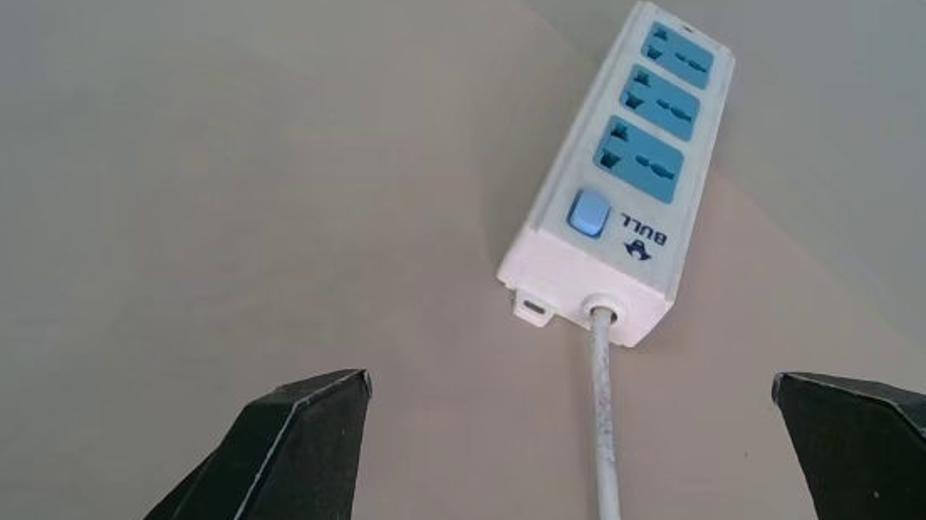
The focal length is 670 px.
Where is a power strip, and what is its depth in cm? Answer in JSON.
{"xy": [603, 242], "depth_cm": 22.8}
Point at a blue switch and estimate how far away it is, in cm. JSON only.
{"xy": [591, 208], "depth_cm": 23.0}
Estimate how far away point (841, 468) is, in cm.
8.5
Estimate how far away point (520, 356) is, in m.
0.243
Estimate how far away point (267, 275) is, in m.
0.218
